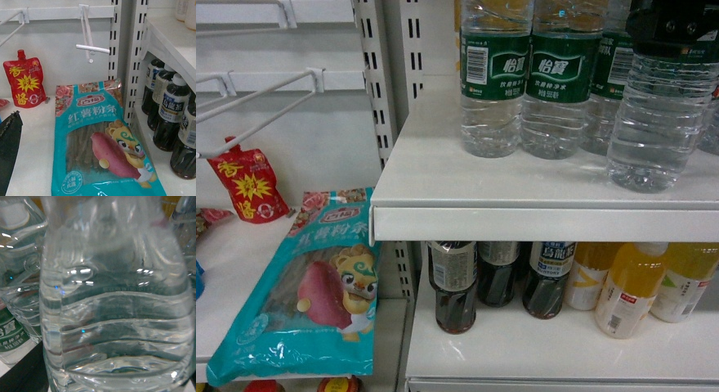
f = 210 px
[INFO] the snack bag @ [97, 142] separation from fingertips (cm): 36.4
